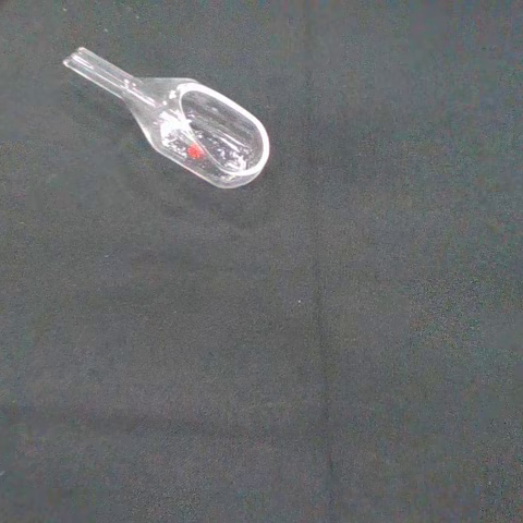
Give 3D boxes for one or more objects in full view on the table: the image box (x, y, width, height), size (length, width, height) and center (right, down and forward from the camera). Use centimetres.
- clear glass scoop: [63, 48, 206, 140], [10.4, 3.0, 2.8], [-4.6, -6.7, 30.0] cm

